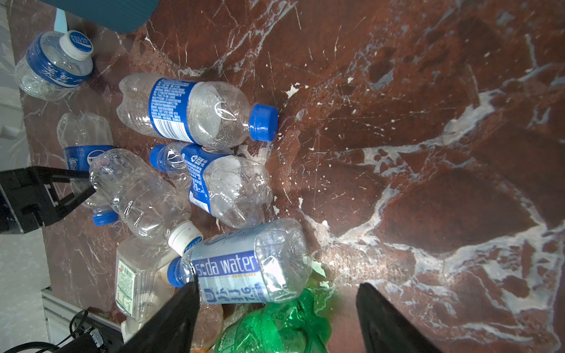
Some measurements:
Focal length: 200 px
| fingers to the green bottle at 285,327 forward along the tool axis | 3.0 centimetres |
| the green bottle at 285,327 lateral offset from jaws | Right 1.0 centimetres |
| the white cap at 75,44 side relative to gripper (left/right) | Left |
| the blue-labelled bottle at 224,181 range from camera | 16.5 centimetres |
| jaw tips to the white cap at 75,44 forward along the tool axis | 26.9 centimetres |
